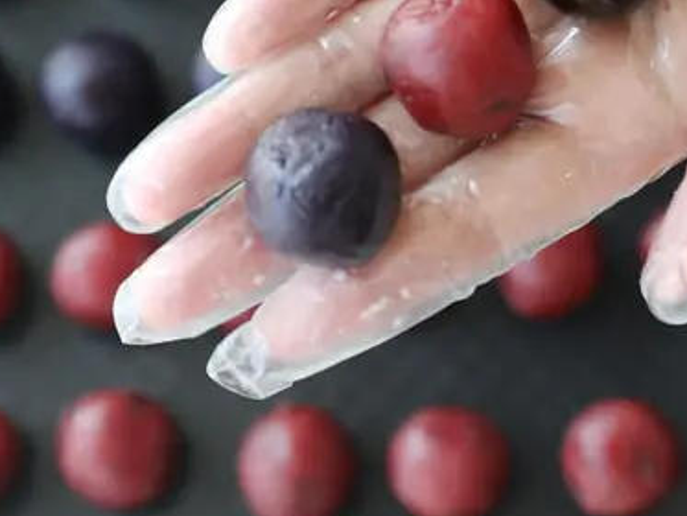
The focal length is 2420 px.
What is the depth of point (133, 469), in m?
0.514
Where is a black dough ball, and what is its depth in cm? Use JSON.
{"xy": [325, 187], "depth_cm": 43.4}
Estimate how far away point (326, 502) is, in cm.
51.4
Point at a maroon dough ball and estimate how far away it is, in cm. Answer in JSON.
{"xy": [459, 58], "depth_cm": 44.5}
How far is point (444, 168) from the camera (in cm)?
47.0
